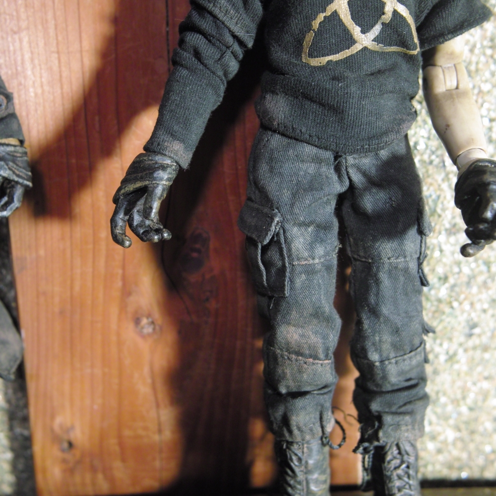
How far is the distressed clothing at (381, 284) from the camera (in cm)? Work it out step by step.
Edge pixels: (303, 142), (301, 441)
True size ≈ 13.4 cm
Size in the image = √((303 - 301)² + (441 - 142)²) = 299 px
Focal length ≈ 530 px
Depth = focal length × true size / size in the image = 530 × 13.4 / 299 = 23.8 cm
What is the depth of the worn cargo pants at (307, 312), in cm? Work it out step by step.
Edge pixels: (301, 141), (299, 442)
True size ≈ 13.5 cm
Size in the image = √((301 - 299)² + (442 - 141)²) = 301 px
Depth = focal length × true size / size in the image = 530 × 13.5 / 301 = 23.8 cm
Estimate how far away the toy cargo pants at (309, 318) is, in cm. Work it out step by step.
Edge pixels: (305, 142), (305, 440)
True size ≈ 13.4 cm
Size in the image = 440 - 142 = 298 px
Depth = focal length × true size / size in the image = 530 × 13.4 / 298 = 23.8 cm
